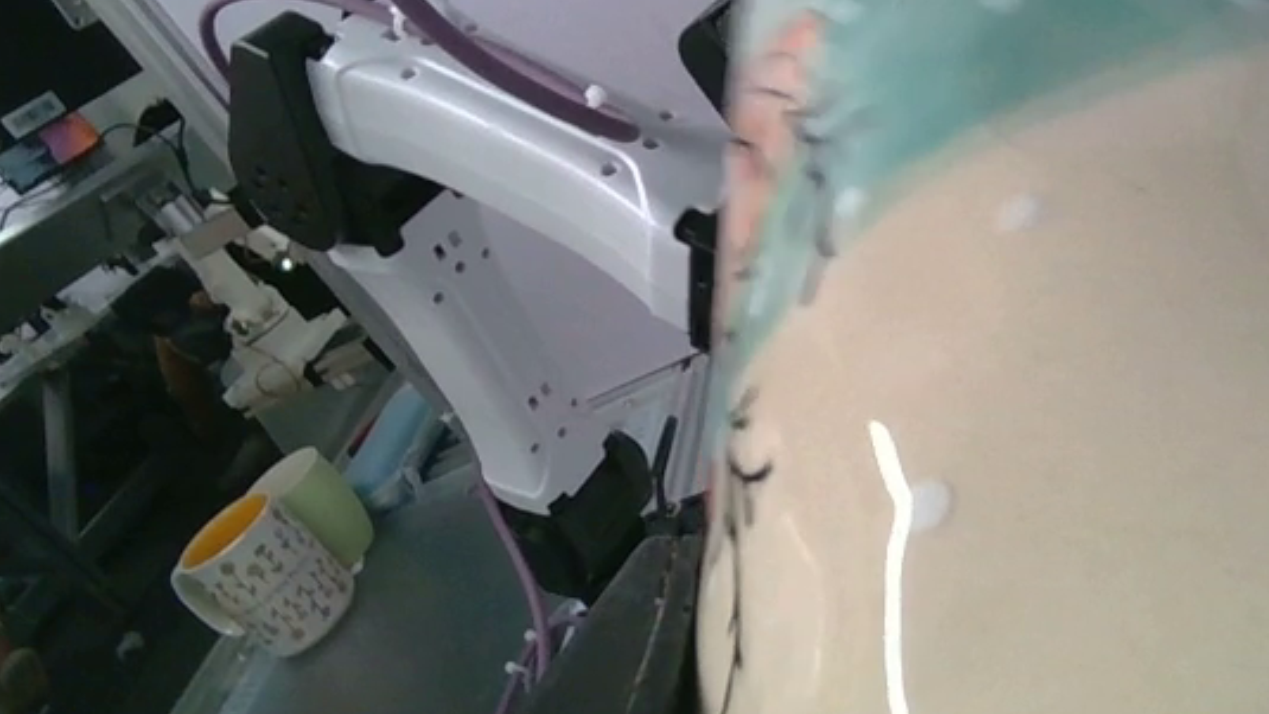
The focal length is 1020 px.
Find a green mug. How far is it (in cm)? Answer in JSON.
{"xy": [302, 480], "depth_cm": 91.4}
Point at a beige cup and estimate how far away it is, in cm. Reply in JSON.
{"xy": [259, 579], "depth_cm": 84.4}
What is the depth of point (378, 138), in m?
0.41
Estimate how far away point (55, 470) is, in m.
3.14
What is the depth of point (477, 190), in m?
0.39
